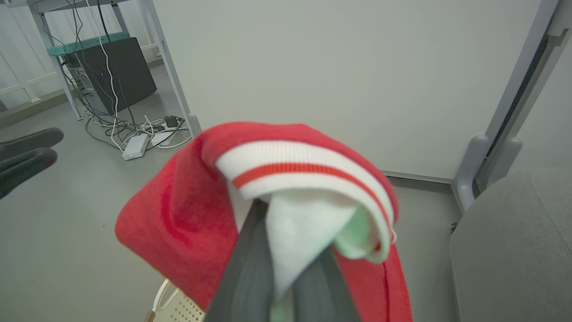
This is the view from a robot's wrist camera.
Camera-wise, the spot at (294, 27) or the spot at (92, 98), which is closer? spot at (294, 27)
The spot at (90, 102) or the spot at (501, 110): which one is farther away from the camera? spot at (90, 102)
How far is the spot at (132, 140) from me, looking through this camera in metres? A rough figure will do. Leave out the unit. 1.2
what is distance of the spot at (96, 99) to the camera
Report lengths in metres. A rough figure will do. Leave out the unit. 1.5
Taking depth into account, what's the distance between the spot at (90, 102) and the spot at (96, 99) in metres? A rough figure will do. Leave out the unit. 0.1
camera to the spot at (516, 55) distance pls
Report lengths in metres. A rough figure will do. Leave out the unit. 0.4
